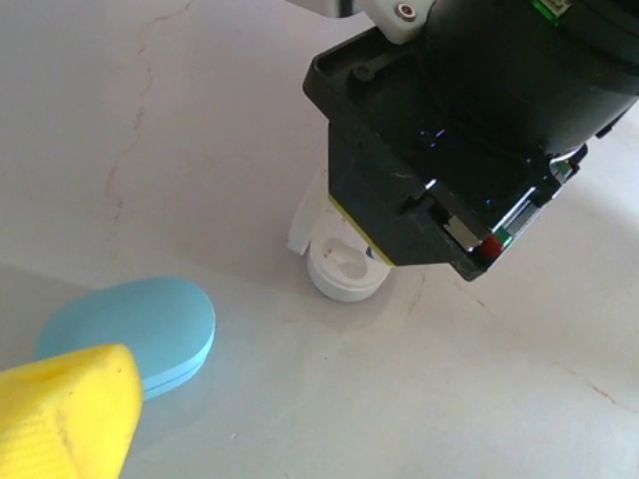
Looking down the gripper's axis, the fingertips are behind the light blue charging case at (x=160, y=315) by 86 mm.
Relative to the end effector, the light blue charging case falls on the left.
